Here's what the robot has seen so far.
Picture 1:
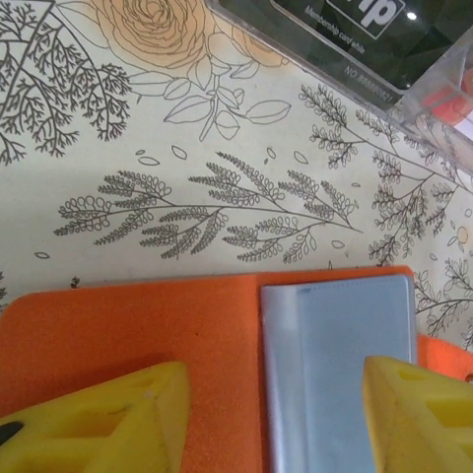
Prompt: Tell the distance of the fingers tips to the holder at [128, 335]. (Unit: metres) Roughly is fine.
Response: Around 0.04 meters to the holder at [128, 335].

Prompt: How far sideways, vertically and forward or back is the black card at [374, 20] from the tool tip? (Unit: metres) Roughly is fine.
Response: To get to the black card at [374, 20]: 0.04 meters right, 0.08 meters up and 0.09 meters forward.

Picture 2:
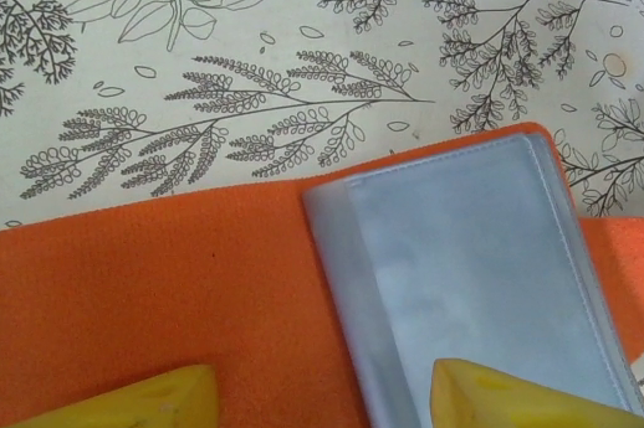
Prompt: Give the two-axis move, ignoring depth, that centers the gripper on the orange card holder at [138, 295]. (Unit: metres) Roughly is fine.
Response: About 0.04 meters left and 0.01 meters up.

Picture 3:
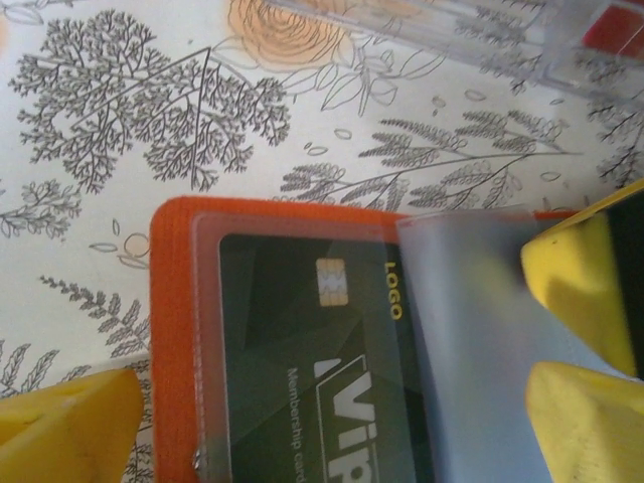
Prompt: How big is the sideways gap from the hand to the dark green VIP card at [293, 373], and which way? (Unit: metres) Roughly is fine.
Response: Best guess: 0.01 meters left.

